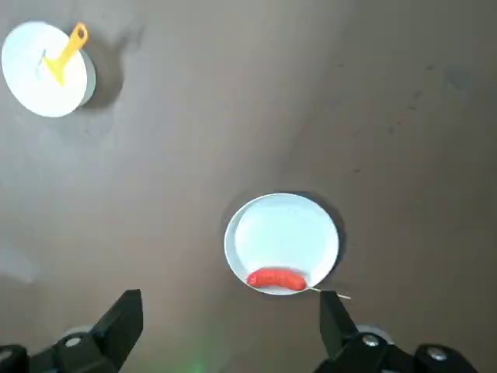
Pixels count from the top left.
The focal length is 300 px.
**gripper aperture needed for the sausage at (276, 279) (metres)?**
That'd be about 0.030 metres.

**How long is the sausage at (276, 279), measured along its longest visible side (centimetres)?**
I'd put the sausage at (276, 279) at 9.4 centimetres.

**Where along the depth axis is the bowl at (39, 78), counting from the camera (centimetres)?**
About 44.2 centimetres.

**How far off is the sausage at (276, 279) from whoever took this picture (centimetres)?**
The camera is 49.5 centimetres from the sausage at (276, 279).

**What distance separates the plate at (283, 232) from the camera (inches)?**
Approximately 19.5 inches.

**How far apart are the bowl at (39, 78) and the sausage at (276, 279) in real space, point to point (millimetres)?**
approx 478 millimetres

